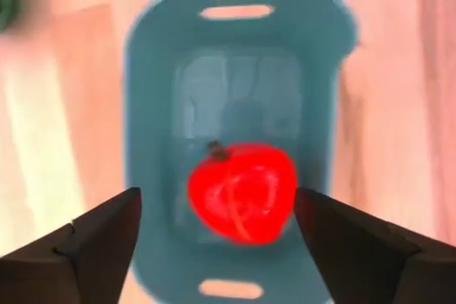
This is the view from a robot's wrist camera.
[INFO] the red produce left-right relation to gripper: Right.
[INFO] the red produce depth from viewpoint: 5 inches.
